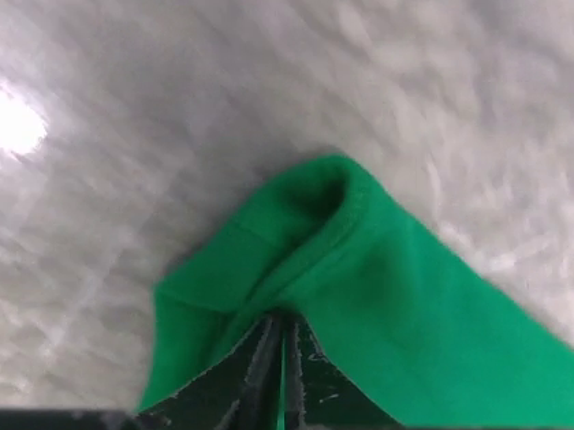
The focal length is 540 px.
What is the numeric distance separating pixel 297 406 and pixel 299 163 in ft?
0.221

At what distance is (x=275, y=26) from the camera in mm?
119

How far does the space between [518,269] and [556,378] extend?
0.058 meters

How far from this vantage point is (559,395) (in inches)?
7.71

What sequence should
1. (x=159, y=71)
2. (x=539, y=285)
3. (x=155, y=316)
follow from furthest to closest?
1. (x=539, y=285)
2. (x=155, y=316)
3. (x=159, y=71)

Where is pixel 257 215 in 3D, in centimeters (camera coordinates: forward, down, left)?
(13.4, 0.0, 0.7)

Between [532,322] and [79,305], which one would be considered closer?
[79,305]

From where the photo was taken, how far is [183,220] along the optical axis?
0.435 feet

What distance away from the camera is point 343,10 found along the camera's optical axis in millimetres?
121

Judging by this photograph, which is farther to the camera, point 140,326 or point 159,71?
point 140,326

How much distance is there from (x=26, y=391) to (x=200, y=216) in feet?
0.227

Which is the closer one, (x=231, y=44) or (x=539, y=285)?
(x=231, y=44)

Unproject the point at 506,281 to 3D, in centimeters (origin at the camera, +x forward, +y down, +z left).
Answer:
(16.7, 2.1, -7.0)

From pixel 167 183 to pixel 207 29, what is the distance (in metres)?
0.036

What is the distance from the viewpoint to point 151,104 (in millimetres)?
120

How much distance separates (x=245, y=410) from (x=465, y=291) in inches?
4.12

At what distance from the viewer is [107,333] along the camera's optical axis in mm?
141

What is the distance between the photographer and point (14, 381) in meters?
0.141

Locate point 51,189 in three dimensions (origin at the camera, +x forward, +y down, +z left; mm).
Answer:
(122, -6, 53)

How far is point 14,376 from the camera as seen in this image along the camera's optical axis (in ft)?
0.460

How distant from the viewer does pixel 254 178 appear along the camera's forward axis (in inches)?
5.21

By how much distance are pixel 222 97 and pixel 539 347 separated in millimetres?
140

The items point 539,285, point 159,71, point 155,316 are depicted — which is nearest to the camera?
point 159,71
